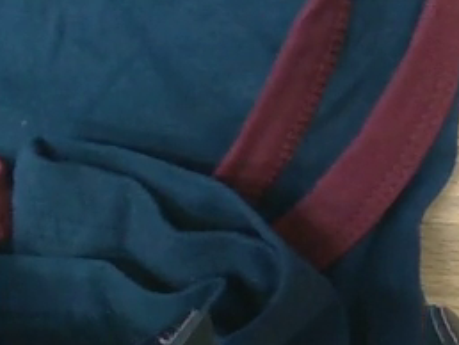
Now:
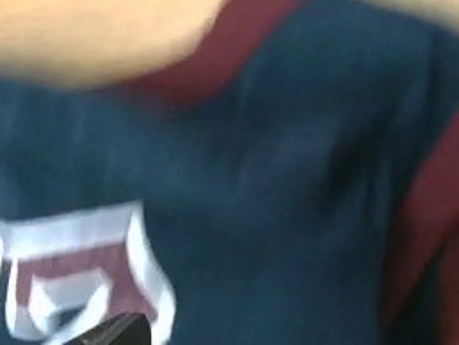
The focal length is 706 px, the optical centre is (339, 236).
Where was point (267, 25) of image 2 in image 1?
out of view
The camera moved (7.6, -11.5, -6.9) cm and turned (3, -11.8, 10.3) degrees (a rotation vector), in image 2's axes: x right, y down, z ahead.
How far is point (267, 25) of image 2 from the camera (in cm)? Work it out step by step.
In image 1: out of view, so can't triangulate
Estimated depth ≈ 21.2 cm
